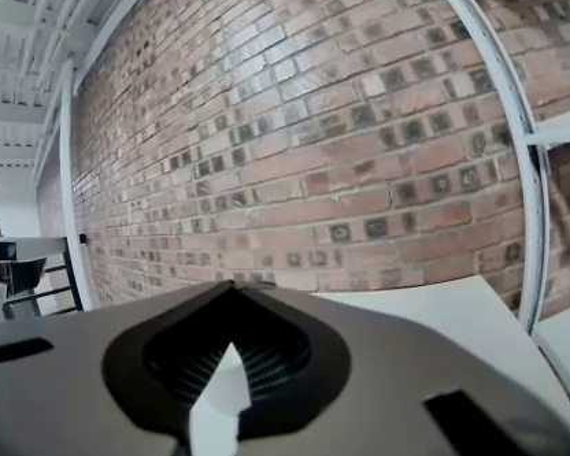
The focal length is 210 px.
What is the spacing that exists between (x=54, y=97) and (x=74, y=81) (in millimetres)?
677

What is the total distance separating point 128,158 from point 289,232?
2.847 ft

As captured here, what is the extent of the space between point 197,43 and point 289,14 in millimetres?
360

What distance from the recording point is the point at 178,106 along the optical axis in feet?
1.937

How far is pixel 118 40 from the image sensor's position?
25.88 inches

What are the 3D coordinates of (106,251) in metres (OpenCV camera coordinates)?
(-1.142, 0.220, 1.063)

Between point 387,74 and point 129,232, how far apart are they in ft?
3.943

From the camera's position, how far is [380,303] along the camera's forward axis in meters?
0.447

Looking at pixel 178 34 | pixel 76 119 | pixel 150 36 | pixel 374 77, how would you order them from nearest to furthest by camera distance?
pixel 374 77 → pixel 178 34 → pixel 150 36 → pixel 76 119

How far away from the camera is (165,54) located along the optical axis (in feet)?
1.832

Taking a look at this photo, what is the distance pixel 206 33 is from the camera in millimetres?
477

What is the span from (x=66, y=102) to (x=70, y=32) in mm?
600

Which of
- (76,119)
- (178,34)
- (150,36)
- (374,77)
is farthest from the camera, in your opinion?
(76,119)

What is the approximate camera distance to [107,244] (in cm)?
103.5

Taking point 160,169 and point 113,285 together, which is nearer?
point 160,169

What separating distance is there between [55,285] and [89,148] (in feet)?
5.167

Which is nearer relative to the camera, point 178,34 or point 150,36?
point 178,34

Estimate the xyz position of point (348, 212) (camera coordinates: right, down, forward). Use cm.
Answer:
(14.5, -3.1, 48.2)

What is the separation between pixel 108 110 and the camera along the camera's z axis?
79.5 cm

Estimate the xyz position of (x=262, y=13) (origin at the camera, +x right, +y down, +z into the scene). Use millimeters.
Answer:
(-27, -620, 403)

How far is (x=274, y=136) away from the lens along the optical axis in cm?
49.8

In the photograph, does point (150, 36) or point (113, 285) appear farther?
point (113, 285)

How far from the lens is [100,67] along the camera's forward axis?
2.563ft
